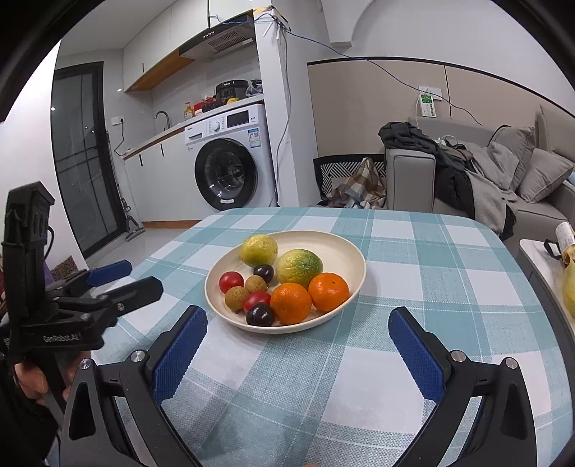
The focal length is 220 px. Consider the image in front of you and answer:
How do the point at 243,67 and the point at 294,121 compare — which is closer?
the point at 294,121

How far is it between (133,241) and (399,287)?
7.885ft

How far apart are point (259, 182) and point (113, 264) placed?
112.0 cm

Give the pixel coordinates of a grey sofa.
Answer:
(533,211)

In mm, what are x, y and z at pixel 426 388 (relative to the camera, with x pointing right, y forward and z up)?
(49, 61, -53)

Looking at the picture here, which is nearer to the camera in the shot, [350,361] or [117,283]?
[350,361]

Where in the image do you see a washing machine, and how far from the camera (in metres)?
(230, 172), 1.490 metres

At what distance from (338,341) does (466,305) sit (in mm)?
156

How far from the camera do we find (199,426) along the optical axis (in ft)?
0.399

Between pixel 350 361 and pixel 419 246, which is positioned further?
pixel 419 246

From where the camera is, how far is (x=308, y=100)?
129.6 cm

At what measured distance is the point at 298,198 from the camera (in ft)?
4.153

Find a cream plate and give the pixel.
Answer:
(341,246)

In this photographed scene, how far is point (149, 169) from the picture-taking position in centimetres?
157.6

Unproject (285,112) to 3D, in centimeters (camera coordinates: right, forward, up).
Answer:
(-6.7, 100.9, 72.1)

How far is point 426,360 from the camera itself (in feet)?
0.218

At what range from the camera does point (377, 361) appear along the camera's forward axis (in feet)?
0.542

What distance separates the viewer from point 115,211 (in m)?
1.728

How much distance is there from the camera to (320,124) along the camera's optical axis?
144.5cm

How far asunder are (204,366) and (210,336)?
0.128 ft
